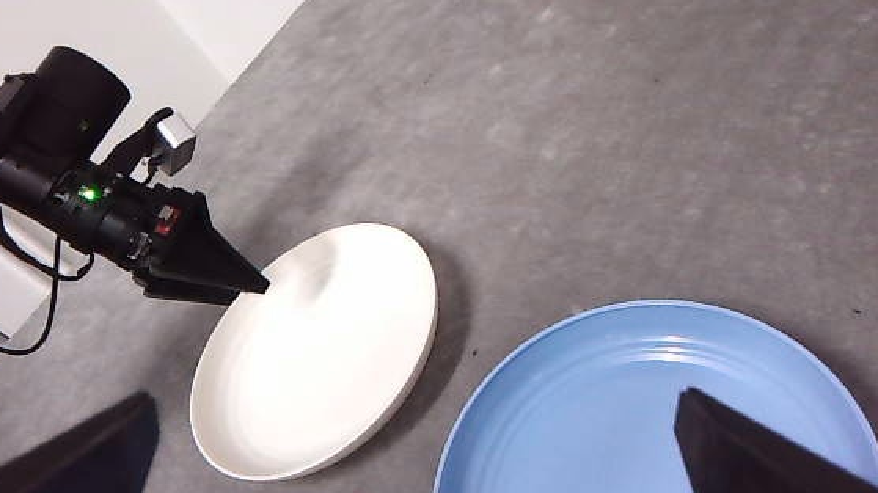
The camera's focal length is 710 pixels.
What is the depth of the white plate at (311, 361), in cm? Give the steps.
True span ≈ 19.2 cm
Opposite edges: (213, 463), (419, 247)
Span in the image = √((419 - 213)² + (463 - 247)²) = 298 px
Distance from the camera = focal length × true span / span in the image = 710 × 19.2 / 298 = 45.7 cm
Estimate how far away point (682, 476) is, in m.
0.33
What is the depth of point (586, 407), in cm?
36.8
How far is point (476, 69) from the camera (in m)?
0.63
